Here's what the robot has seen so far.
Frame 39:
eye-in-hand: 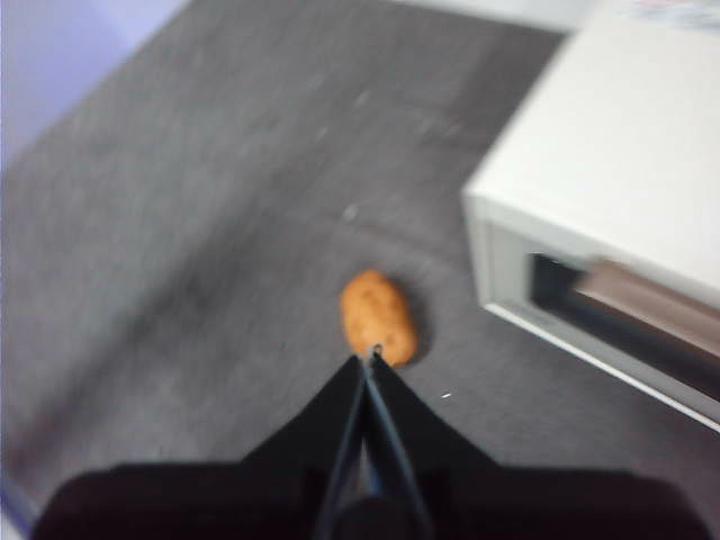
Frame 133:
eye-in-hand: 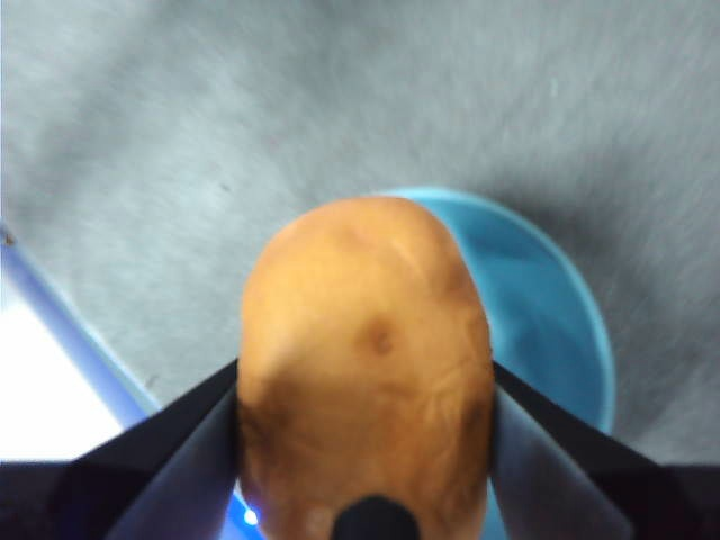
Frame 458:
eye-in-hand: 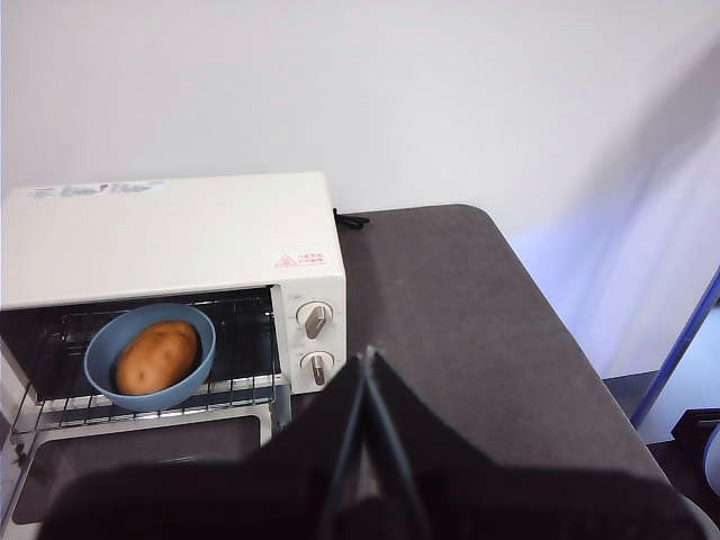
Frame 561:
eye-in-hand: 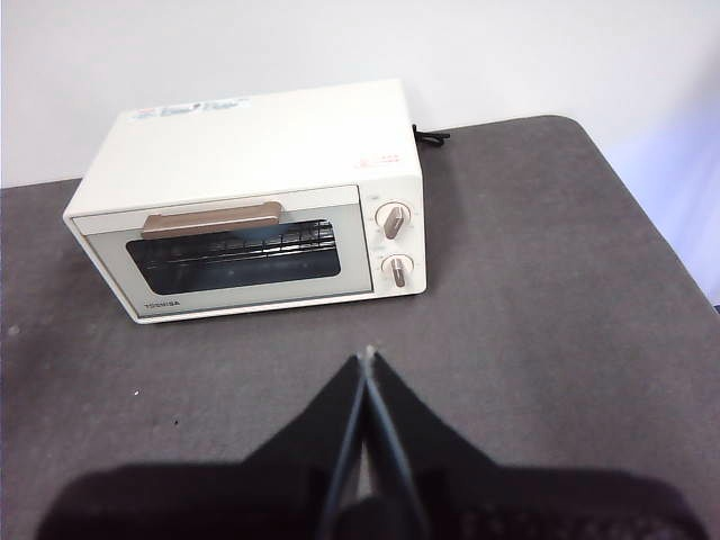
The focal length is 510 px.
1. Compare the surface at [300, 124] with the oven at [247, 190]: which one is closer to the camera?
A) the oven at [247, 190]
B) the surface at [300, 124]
A
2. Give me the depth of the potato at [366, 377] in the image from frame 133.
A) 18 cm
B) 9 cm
B
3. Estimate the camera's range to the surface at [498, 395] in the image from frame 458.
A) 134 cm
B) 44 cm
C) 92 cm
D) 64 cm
D
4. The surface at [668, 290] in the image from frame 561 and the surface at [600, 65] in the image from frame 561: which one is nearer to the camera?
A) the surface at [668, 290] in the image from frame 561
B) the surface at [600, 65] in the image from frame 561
A
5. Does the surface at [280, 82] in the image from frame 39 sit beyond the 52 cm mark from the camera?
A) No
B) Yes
B
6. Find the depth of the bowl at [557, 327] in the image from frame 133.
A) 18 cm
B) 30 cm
A
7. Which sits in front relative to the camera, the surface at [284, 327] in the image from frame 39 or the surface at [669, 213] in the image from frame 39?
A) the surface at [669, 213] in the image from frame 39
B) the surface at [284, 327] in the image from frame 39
A
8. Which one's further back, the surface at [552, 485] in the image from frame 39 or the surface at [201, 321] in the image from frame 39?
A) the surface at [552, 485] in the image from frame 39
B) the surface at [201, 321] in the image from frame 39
B
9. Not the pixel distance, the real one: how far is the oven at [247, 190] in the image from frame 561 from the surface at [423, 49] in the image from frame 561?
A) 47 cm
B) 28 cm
A
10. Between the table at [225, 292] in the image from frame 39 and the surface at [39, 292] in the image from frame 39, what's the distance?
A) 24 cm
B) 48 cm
A
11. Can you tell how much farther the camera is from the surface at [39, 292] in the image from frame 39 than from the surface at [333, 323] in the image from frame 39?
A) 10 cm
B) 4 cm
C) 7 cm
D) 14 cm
A
